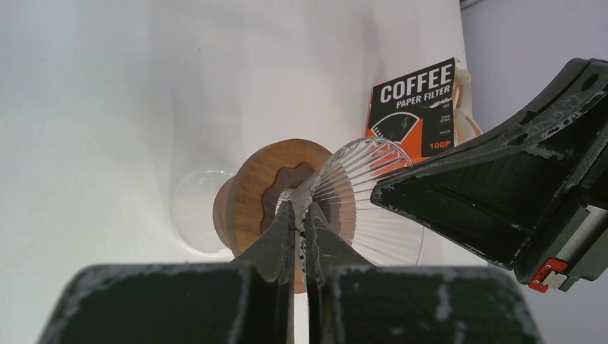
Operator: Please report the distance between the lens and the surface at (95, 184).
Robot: approximately 249mm
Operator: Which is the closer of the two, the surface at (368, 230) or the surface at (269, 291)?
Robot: the surface at (269, 291)
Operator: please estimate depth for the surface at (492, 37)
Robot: approximately 739mm
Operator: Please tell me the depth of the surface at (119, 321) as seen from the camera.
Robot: approximately 30mm
